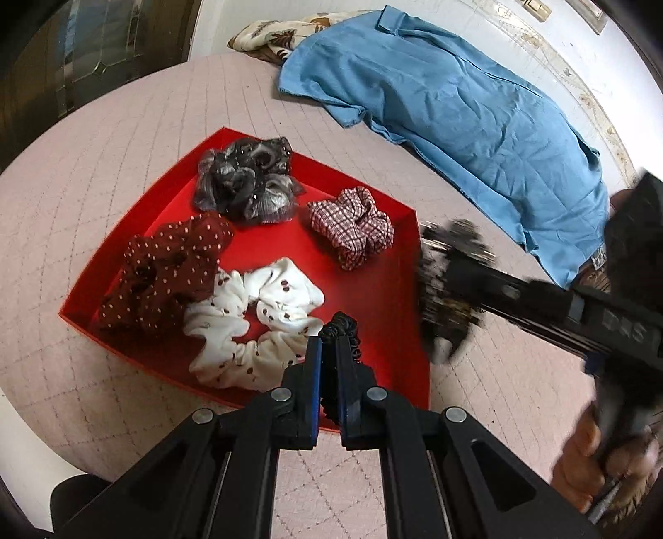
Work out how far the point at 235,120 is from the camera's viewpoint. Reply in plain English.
I'd estimate 29.7 cm.
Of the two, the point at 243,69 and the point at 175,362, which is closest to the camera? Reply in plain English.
the point at 175,362
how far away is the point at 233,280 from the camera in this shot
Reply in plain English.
It's 13.7 cm away.
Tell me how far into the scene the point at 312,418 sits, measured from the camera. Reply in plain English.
Somewhere near 6.7 cm.
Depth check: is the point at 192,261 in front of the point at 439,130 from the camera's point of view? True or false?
true
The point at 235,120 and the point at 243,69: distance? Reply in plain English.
Somewhere around 28.7 cm.
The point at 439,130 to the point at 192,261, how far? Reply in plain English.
The distance is about 53.2 cm.
